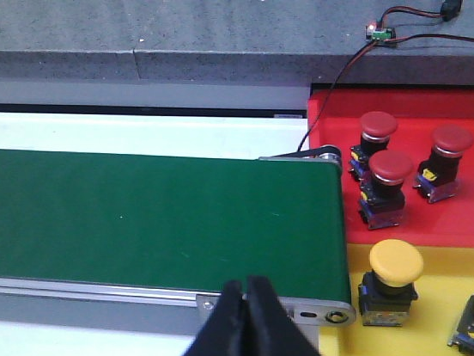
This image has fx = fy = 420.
<question>In this image, is the red button at pixel (377, 124) narrower than 0.06 meters? Return a boolean.</question>
<answer>true</answer>
<question>Determine the physical width of the yellow button at pixel (396, 261).</question>
<answer>roughly 0.036 meters</answer>
<question>Tell which is farther away: the red button at pixel (377, 124) or the yellow button at pixel (396, 261).</question>
<answer>the red button</answer>
